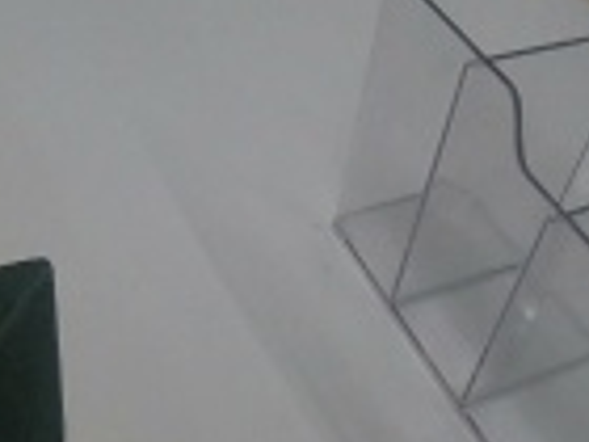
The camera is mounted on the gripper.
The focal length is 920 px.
Q1. Please give distance of pixel (153, 141) from the organizer at (574, 233).
A1. Roughly 175 millimeters

Q2. What's the depth to pixel (153, 141)?
A2. Roughly 336 millimeters

Q3. what depth is pixel (490, 242) at
A3. Roughly 236 millimeters

Q4. Depth order question: does the organizer at (574, 233) come after pixel (427, 216) going away from the camera?
A4. No

Q5. How much distance lies between pixel (557, 368) and pixel (523, 364), point to point?
A5. Roughly 14 millimeters

Q6. I'd like the distance from the camera to pixel (557, 368).
A6. Roughly 225 millimeters

